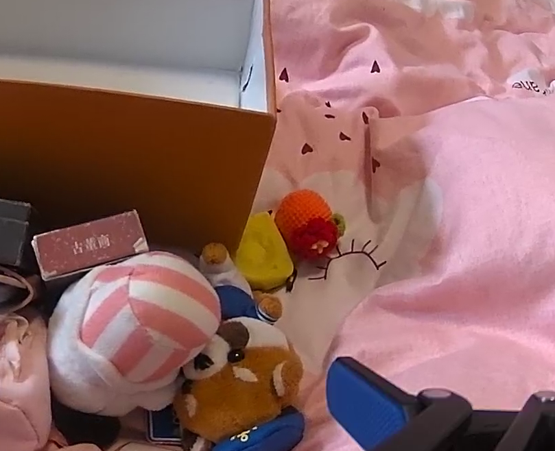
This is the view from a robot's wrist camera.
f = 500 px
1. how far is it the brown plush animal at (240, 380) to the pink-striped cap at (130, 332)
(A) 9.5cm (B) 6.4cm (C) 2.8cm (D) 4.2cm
B
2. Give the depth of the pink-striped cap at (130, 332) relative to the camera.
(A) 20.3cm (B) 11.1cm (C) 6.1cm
A
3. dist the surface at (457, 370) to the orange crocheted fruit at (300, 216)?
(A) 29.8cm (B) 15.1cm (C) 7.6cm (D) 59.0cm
B
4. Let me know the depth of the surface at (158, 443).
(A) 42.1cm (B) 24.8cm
B
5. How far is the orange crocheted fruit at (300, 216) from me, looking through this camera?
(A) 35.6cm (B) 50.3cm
A
